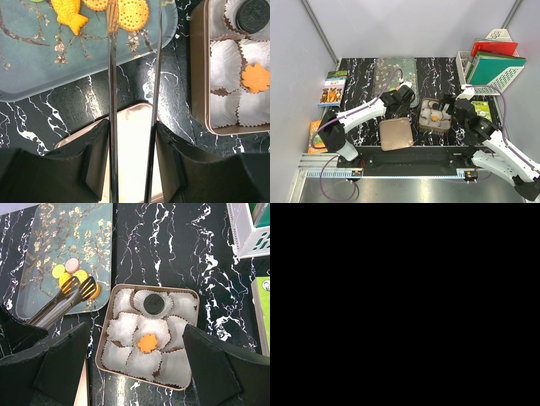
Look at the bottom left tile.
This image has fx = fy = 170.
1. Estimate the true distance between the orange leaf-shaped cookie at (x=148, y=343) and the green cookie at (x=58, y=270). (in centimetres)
34.2 centimetres
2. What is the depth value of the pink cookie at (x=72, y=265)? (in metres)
0.477 metres
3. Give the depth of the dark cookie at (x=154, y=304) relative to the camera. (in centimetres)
37.2 centimetres
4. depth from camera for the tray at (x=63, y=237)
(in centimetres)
53.3 centimetres
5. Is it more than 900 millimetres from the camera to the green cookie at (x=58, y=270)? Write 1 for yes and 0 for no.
0
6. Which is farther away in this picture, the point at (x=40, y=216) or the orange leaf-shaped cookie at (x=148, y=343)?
the point at (x=40, y=216)
